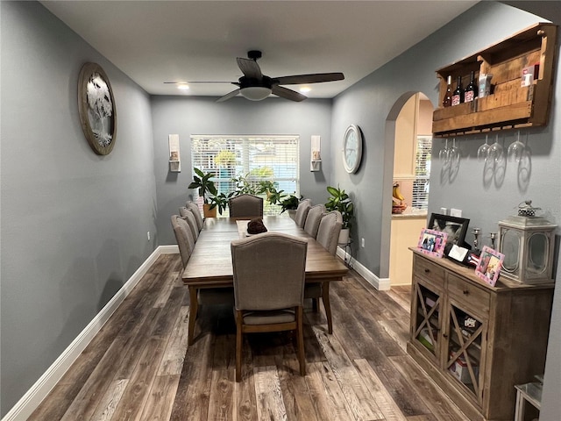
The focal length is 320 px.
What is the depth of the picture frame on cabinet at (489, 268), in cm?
181.1
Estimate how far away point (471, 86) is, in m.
2.209
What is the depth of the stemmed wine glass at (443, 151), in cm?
268.2
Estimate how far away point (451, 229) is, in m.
2.350
